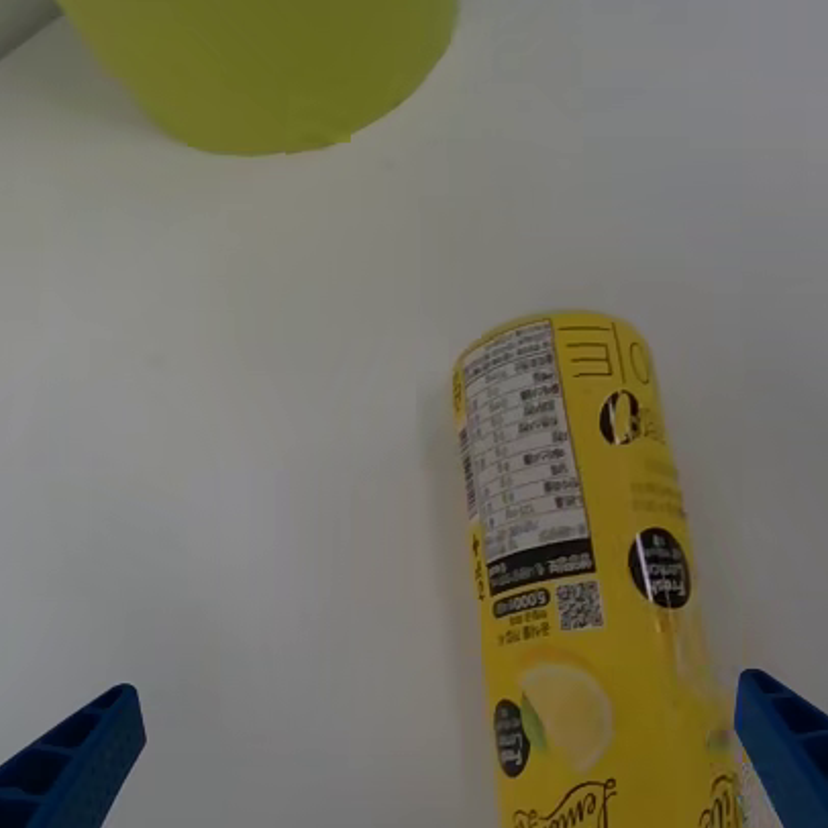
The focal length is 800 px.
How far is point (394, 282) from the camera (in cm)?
31.0
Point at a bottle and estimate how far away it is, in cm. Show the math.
Position in the image: (616, 761)
Edge pixels: (491, 737), (726, 705)
Span in the image = sqrt((726 - 491)**2 + (737 - 705)**2) = 237 px
Physical span ~ 6.2 cm
Depth = focal length * physical span / span in the image = 800 * 6.2 / 237 = 20.9 cm
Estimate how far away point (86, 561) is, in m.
0.289
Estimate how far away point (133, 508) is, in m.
0.293
